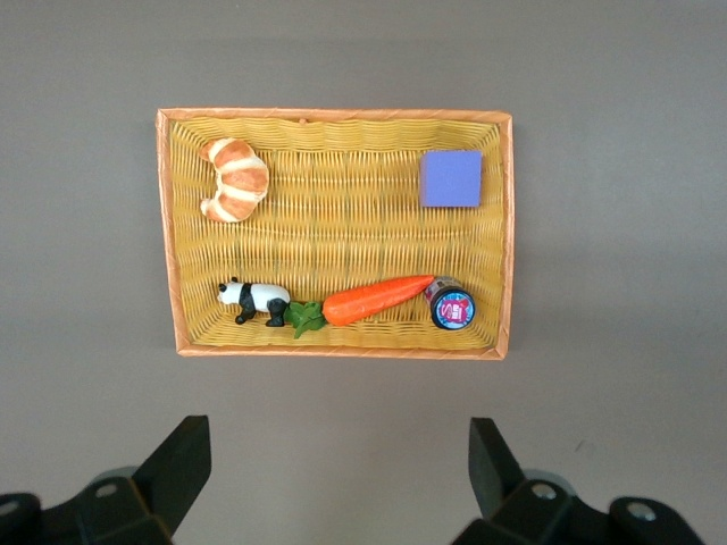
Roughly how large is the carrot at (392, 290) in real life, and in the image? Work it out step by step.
Physical size: about 14.6 cm
Opposite edges: (323, 314), (434, 277)
Size in the image = sqrt((434 - 323)^2 + (314 - 277)^2) = 117 px
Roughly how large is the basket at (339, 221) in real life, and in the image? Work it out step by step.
Physical size: about 39.9 cm
Opposite edges: (163, 231), (512, 235)
Size in the image = sqrt((512 - 163)^2 + (235 - 231)^2) = 349 px
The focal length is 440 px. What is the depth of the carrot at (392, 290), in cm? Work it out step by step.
Depth = focal length * physical size / size in the image = 440 * 14.6 / 117 = 54.9 cm
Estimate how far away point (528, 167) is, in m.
0.553
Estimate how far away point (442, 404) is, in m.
0.599
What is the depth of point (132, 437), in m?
0.609
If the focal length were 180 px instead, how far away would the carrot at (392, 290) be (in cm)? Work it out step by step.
Depth = focal length * physical size / size in the image = 180 * 14.6 / 117 = 22.5 cm
